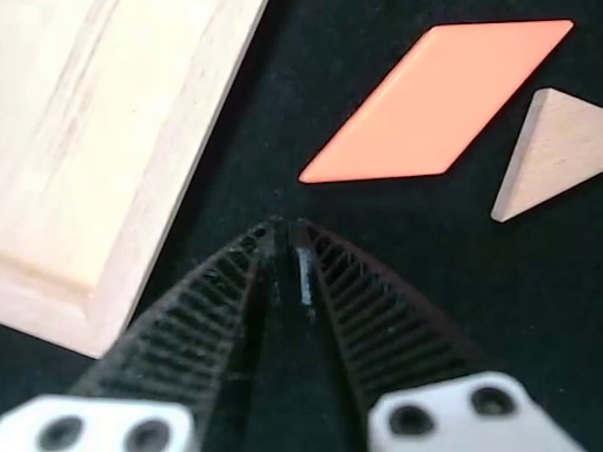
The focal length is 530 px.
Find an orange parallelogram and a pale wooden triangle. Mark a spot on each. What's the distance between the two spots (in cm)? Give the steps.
Orange parallelogram: pixel (435, 101), depth ≈ 13.1 cm
Pale wooden triangle: pixel (570, 148), depth ≈ 13.5 cm
Offset across the image ≈ 3.7 cm
Depth offset = 13.5 - 13.1 = 0.4 cm
Straight-line distance = sqrt(offset across the image^2 + depth offset^2) = sqrt(3.7^2 + 0.4^2) = 3.7 cm
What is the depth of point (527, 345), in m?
0.14
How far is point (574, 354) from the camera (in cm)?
14.6
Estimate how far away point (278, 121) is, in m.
0.13
